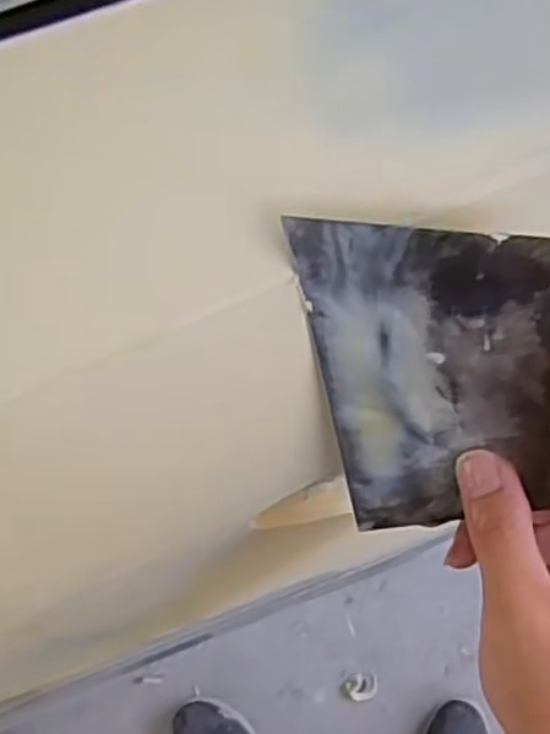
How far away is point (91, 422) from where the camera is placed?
27.4 cm

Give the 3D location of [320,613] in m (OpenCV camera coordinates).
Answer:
(0.064, 0.353, 1.199)

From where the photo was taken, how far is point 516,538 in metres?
0.287

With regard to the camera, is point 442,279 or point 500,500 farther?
point 500,500

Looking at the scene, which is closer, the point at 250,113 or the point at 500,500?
the point at 250,113

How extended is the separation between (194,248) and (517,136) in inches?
3.79

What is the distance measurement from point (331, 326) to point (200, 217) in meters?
0.049

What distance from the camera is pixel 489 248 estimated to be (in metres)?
0.247

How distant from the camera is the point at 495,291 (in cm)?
25.6

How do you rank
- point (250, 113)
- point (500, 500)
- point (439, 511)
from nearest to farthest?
point (250, 113), point (500, 500), point (439, 511)

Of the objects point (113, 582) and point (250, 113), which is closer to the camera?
point (250, 113)

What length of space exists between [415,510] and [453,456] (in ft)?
0.102

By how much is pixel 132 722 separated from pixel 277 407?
1062mm

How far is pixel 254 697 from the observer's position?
118.4 cm

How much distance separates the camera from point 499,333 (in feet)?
0.871

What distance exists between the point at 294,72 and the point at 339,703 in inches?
42.72

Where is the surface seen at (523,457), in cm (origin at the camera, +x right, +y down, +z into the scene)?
(8.8, 3.2, 29.9)

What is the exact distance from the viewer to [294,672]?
1.194 meters

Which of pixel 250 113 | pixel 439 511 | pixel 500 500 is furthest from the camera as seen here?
pixel 439 511

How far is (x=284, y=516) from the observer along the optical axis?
373mm

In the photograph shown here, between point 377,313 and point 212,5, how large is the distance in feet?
0.299

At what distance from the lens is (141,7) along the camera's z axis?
9.67 inches

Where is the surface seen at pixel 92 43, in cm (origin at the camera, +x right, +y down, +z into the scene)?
(-4.6, -8.2, 24.7)
